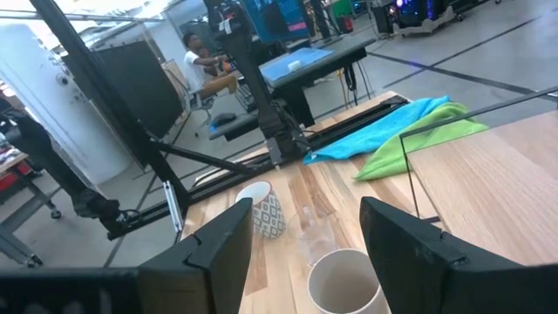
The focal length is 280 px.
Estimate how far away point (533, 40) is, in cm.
278.2
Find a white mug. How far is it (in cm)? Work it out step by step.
Location: (268, 218)
Endpoints: (248, 186), (280, 234)
Size in pixels = sqrt((280 - 248)^2 + (234 - 186)^2) = 58 px
True size: about 12.4 cm
Distance = focal length * true size / size in pixels = 280 * 12.4 / 58 = 59.9 cm
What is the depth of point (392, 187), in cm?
59.7
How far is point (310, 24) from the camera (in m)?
0.970
